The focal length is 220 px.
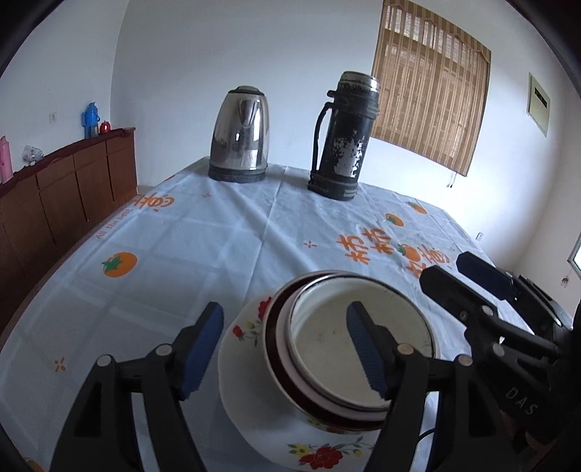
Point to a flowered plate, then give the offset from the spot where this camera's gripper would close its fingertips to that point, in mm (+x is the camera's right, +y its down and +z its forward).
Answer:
[236,363], offset (-34, 48, 12)

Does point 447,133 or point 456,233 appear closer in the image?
point 456,233

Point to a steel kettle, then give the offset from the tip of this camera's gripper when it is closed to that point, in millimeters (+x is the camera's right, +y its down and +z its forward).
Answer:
[239,138], offset (-107, -302, 353)

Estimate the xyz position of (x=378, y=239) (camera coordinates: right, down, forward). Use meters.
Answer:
(0.189, -0.019, 0.414)

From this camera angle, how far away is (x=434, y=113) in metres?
1.310

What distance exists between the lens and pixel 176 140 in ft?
5.709

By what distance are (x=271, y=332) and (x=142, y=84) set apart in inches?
98.59

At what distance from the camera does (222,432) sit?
126 millimetres

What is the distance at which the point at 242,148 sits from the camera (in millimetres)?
501

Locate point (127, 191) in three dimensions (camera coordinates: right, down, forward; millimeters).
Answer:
(-1669, -610, 1881)

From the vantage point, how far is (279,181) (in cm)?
58.1

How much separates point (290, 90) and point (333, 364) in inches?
72.07

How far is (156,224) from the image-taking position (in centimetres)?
33.3

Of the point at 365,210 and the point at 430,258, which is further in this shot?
the point at 365,210

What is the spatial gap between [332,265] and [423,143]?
187.9 cm

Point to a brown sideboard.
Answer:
[65,189]

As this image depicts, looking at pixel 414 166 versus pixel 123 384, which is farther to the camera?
pixel 414 166

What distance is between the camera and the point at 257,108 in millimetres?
449

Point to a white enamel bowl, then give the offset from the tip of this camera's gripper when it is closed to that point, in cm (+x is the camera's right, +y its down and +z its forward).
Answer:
(322, 341), offset (2.8, 3.1, 1.5)

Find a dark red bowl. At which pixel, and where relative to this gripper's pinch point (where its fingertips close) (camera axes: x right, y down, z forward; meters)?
(272, 337), offset (-0.006, 0.017, -0.009)

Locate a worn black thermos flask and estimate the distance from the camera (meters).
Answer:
(345, 138), 0.456 meters

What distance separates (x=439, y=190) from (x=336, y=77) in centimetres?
135.6

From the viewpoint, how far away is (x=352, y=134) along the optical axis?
0.447m
